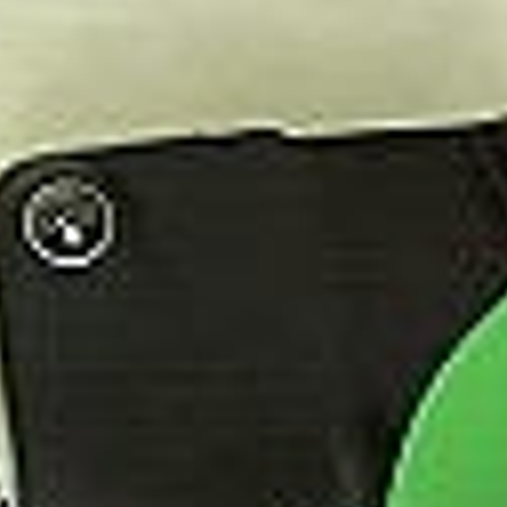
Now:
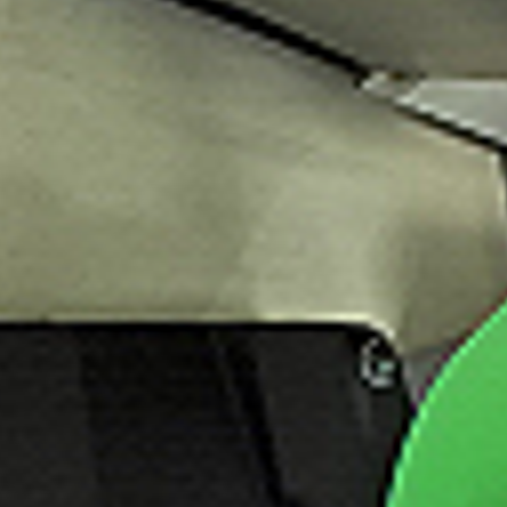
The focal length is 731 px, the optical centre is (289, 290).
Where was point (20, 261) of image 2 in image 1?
[248, 92]
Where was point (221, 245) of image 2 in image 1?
[477, 50]
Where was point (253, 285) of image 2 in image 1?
out of view
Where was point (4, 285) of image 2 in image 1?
[234, 120]
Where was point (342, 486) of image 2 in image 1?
out of view
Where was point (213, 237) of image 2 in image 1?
[466, 41]
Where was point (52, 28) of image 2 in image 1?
out of view
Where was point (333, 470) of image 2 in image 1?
out of view
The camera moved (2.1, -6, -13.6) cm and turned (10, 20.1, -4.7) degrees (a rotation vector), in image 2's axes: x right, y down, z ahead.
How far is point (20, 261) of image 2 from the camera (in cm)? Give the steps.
In image 1: (248, 92)
Lens distortion: small
With the camera's turn undone = (248, 92) rotated by (-10, -20.1, 4.7) degrees = (-8, 201)
Parallax in y = 201 - 261 = -60 px
Pixels from centre = 201 - 290 = -89 px
Depth = (focal length · move down - pixels from centre · move ahead) / parallax = (731 · (-6) - (-89) · (-13.6)) / (-60) = (-4386 - 1210.4) / (-60) = -5596.4 / (-60) = 93.3 cm
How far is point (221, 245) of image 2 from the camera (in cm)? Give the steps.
In image 1: (477, 50)
Lens distortion: small
With the camera's turn undone = (477, 50) rotated by (-10, -20.1, 4.7) degrees = (226, 196)
Parallax in y = 196 - 245 = -49 px
Pixels from centre = 196 - 290 = -94 px
Depth = (focal length · move down - pixels from centre · move ahead) / parallax = (731 · (-6) - (-94) · (-13.6)) / (-49) = (-4386 - 1278.4) / (-49) = -5664.4 / (-49) = 115.6 cm
